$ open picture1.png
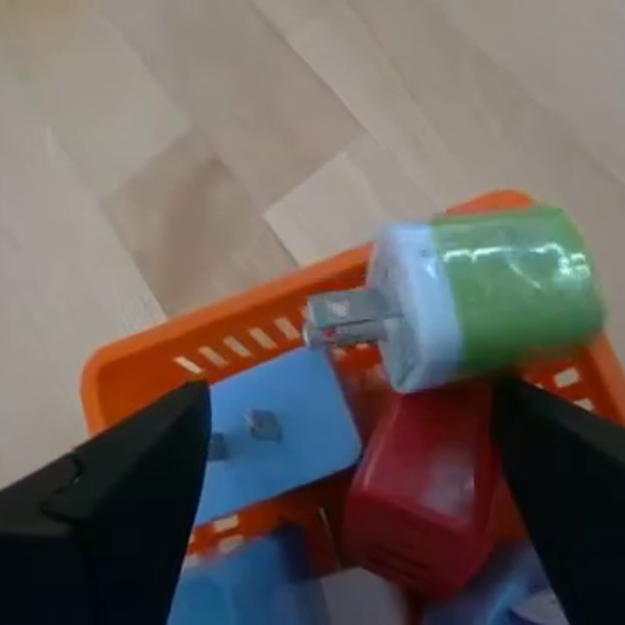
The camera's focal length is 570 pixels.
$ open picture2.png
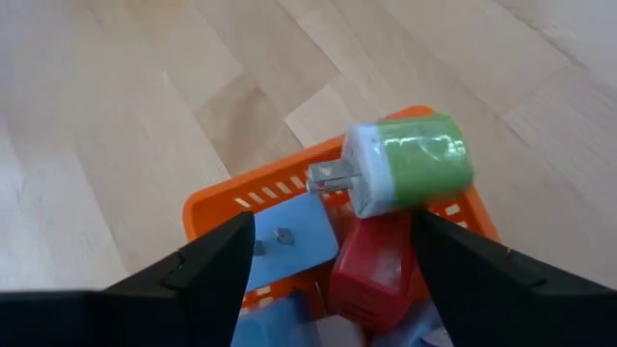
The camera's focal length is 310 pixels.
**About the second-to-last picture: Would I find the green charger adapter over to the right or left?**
right

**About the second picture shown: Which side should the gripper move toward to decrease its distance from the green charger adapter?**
right

